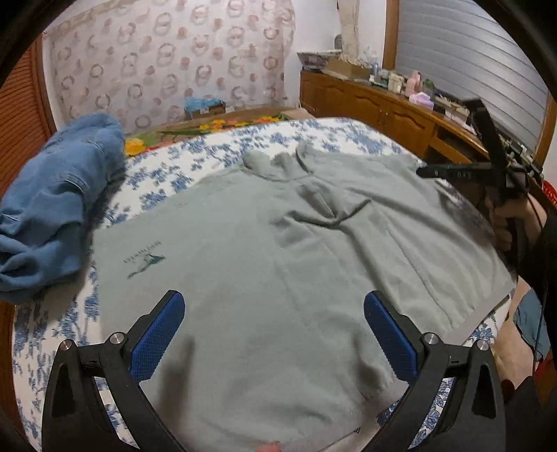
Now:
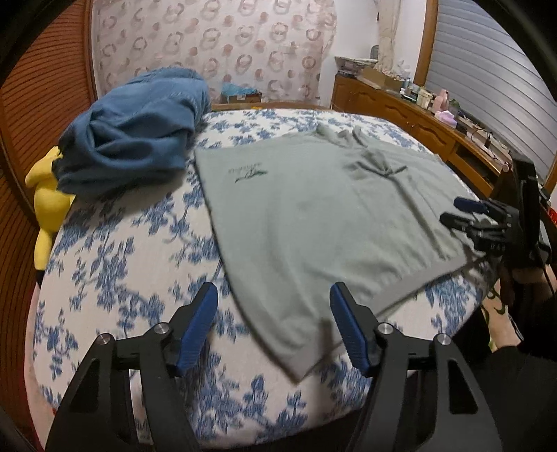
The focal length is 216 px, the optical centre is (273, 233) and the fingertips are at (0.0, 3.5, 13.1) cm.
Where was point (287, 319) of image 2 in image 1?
out of view
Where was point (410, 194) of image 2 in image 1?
[371, 254]
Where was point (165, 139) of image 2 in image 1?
[49, 245]
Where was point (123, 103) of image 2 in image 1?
[24, 191]
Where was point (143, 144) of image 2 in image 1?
[30, 260]
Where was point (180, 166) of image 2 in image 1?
[73, 269]
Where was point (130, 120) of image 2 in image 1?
[21, 226]
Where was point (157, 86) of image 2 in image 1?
[48, 163]
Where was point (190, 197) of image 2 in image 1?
[90, 304]
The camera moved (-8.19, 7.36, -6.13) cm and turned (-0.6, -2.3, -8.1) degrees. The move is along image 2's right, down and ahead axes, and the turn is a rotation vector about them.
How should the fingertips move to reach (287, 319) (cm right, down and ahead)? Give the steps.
Match in image 1: out of view, so can't triangulate
Estimated depth ~ 12.5 cm
Right of the camera ~ 0.9 cm
Down from the camera ~ 5.3 cm
Offset = (right, down, depth) - fingertips = (0.9, 5.3, 12.5) - (0.0, 3.5, 13.1) = (0.9, 1.8, -0.6) cm
Between the fingers? maybe
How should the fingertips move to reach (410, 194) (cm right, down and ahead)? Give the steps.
Match in image 1: (371, 254)
Lens distortion: too large to triangulate
Estimated depth ~ 22.1 cm
Right of the camera ~ 16.8 cm
Down from the camera ~ -4.9 cm
Offset = (right, down, depth) - fingertips = (16.8, -4.9, 22.1) - (0.0, 3.5, 13.1) = (16.8, -8.4, 9.0) cm
Between the fingers? no
